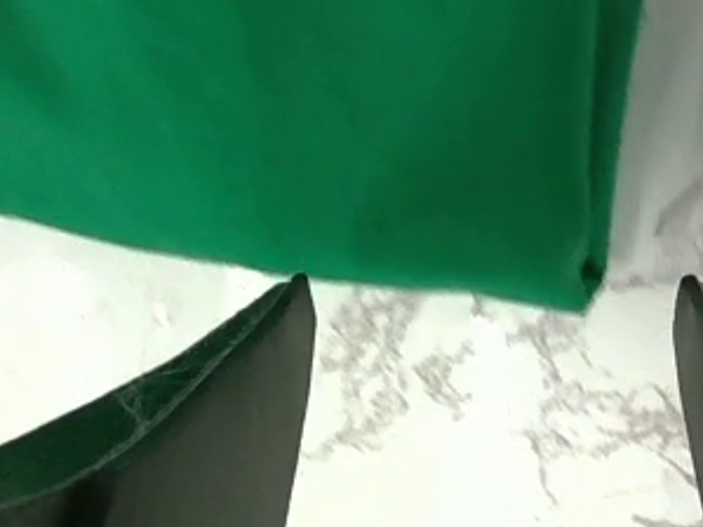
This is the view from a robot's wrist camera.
Q1. What's the 3D distance the spot at (570, 304) to the spot at (499, 67) in centimetres?
A1. 4.9 centimeters

Q2. What's the 3D distance the spot at (410, 401) to the spot at (222, 38) in centimetres?
A2. 10.6 centimeters

Q3. What's the 3D distance the spot at (231, 509) to the spot at (125, 372) in centimetres?
A3. 16.5 centimeters

Q4. So which is further, the spot at (410, 401) or the spot at (222, 38)?
A4. The spot at (410, 401)

